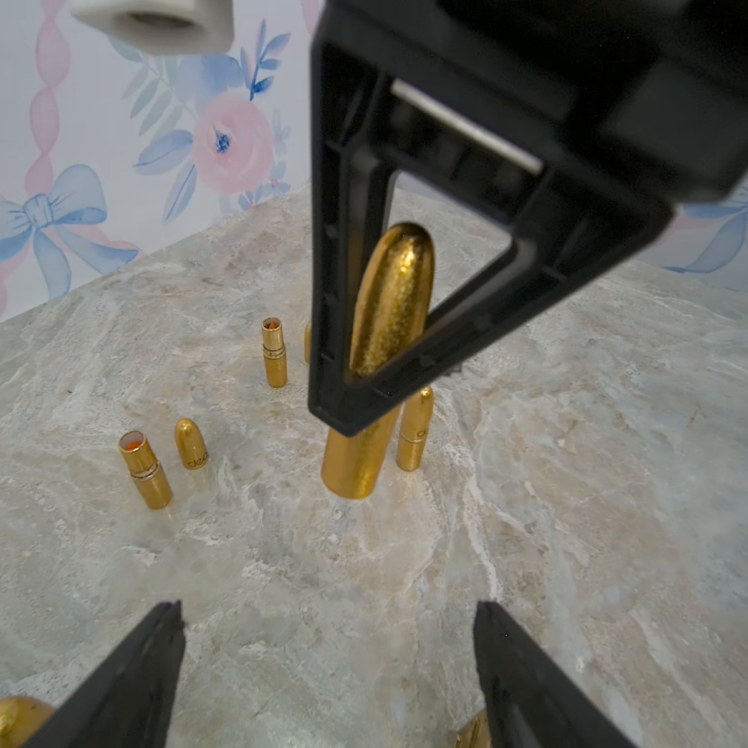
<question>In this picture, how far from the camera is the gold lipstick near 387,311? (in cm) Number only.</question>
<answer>10.3</answer>
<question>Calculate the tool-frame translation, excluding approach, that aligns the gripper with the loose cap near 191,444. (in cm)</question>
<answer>left by 9.9, down by 8.7</answer>
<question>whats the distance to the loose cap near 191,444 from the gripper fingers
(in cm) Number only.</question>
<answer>22.9</answer>
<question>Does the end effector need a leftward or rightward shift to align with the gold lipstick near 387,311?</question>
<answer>right</answer>
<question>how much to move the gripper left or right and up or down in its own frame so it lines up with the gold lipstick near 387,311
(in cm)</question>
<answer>right by 1.4, up by 5.5</answer>
